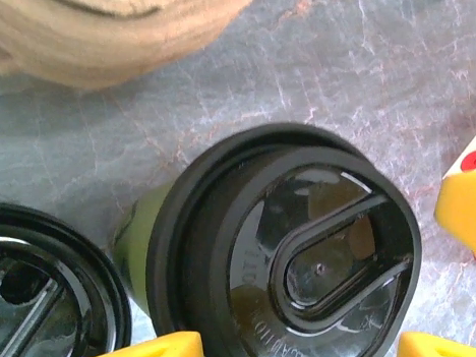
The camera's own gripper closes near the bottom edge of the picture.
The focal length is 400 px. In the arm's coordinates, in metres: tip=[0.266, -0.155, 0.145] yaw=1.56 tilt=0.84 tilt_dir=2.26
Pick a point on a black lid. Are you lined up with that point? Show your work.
Black lid: pixel (51, 307)
Where the gripper would land if it went straight down: (252, 332)
Offset right in the image ≈ -0.037 m
Offset up in the image ≈ 0.000 m
Image right, in the arm's axes = (cos(yaw), sin(yaw)) = (cos(1.56), sin(1.56)) = (0.011, 1.000)
Image up, in the arm's axes = (-sin(yaw), cos(yaw)) = (-1.000, 0.011)
Move = offset right × image right + offset up × image up = -0.037 × (0.011, 1.000) + 0.000 × (-1.000, 0.011) = (0.000, -0.037) m
Goal = tip + move = (0.266, -0.155) + (0.000, -0.037) = (0.266, -0.192) m
Distance to move = √(0.000² + (-0.037)²) = 0.037 m
Lined up (within 0.02 m)? 0.037 ≥ 0.02, so no
